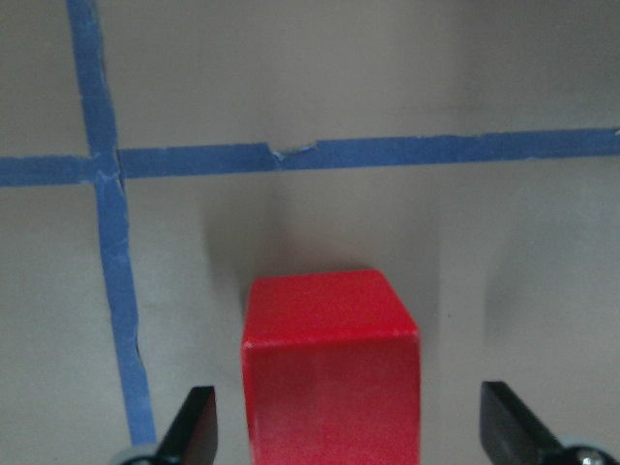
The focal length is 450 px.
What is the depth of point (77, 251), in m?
0.15
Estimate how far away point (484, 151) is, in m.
0.16
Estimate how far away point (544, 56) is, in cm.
15.1
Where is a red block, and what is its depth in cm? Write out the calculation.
Location: (330, 349)
Endpoints: (242, 367), (418, 367)
Size in the image = 418 - 242 = 176 px
Real size ~ 4.7 cm
Distance = focal length * real size / size in the image = 450 * 4.7 / 176 = 12.0 cm
